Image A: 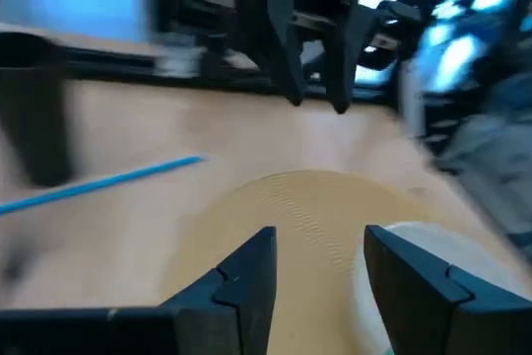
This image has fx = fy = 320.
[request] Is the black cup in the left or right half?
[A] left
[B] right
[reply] A
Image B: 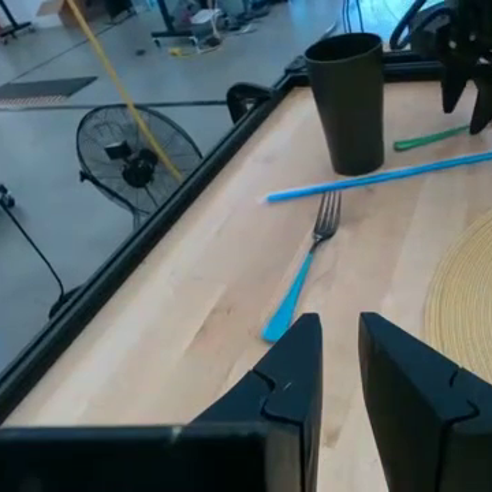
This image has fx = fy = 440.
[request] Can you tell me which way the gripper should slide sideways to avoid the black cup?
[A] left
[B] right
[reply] A
